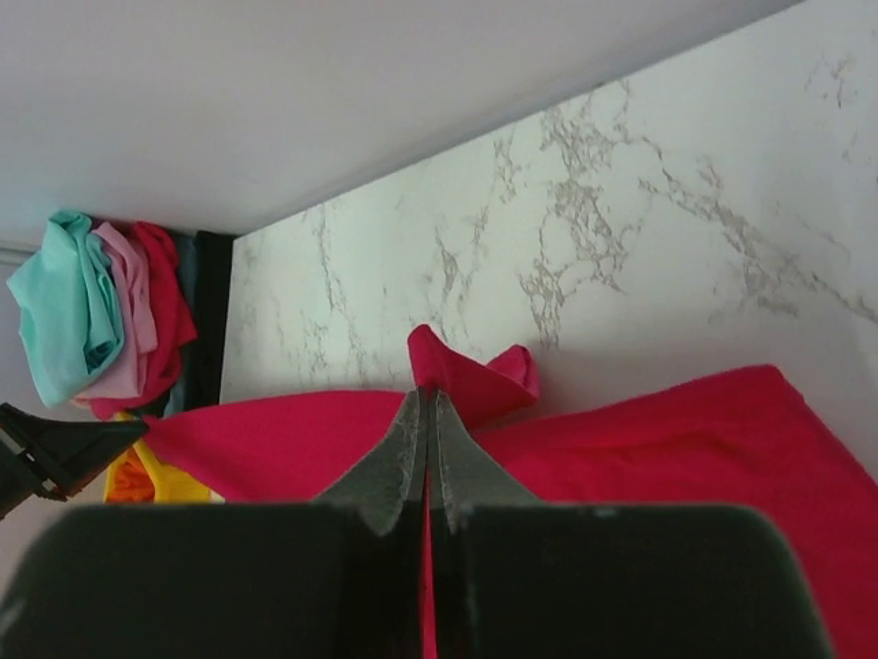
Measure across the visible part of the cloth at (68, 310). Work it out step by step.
Physical size ≈ 18.7 cm
Opposite edges: (47, 225), (87, 386)
Size in the image = √((87 − 47)² + (386 − 225)²) = 166 px
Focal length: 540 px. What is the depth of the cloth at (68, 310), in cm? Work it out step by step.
Distance = focal length × physical size / size in the image = 540 × 18.7 / 166 = 60.8 cm
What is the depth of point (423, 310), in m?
0.371
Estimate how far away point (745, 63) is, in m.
0.226
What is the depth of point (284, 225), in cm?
54.6
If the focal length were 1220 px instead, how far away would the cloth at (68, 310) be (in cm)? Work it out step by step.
Distance = focal length × physical size / size in the image = 1220 × 18.7 / 166 = 137.4 cm
